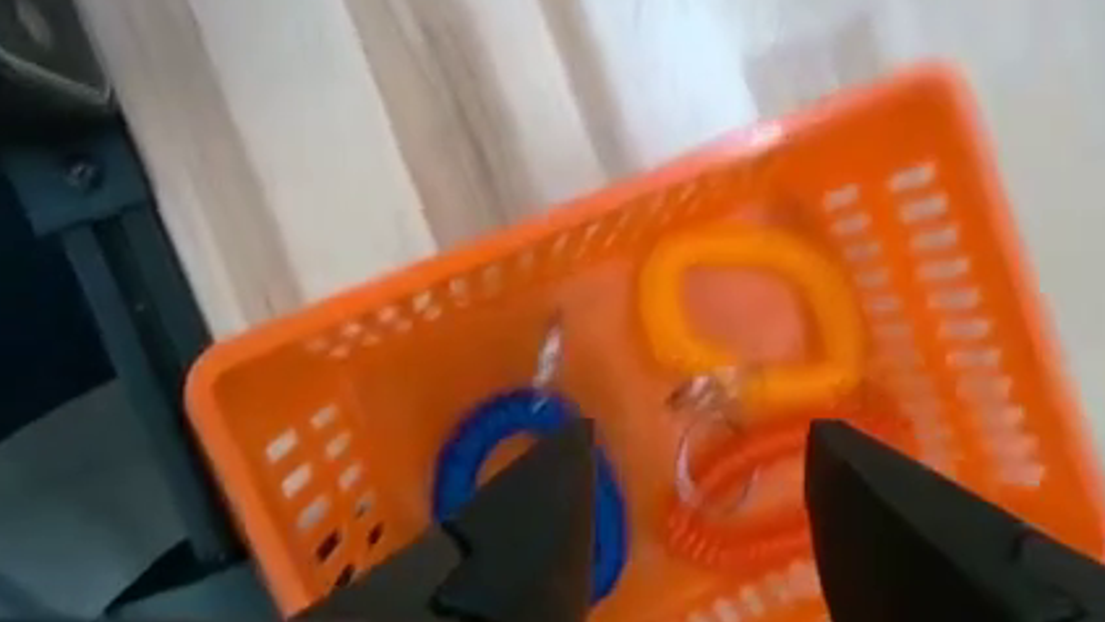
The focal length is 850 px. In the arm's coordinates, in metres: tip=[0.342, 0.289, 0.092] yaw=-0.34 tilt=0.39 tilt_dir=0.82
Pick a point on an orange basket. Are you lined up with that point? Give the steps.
Orange basket: pixel (975, 226)
Spot straight below the gripper: (600, 381)
Offset right in the picture ≈ 0.069 m
Offset up in the picture ≈ 0.035 m
Picture right, in the arm's axes = (cos(yaw), sin(yaw)) = (cos(-0.34), sin(-0.34)) = (0.943, -0.333)
Picture up, in the arm's axes = (-sin(yaw), cos(yaw)) = (0.333, 0.943)
Move = offset right · picture right + offset up · picture up = 0.069 · (0.943, -0.333) + 0.035 · (0.333, 0.943) = (0.077, 0.010) m
Goal = tip + move = (0.342, 0.289) + (0.077, 0.010) = (0.419, 0.299) m
Distance to move = √(0.077² + 0.010²) = 0.078 m
Lined up (within 0.02 m)? 0.078 ≥ 0.02, so no
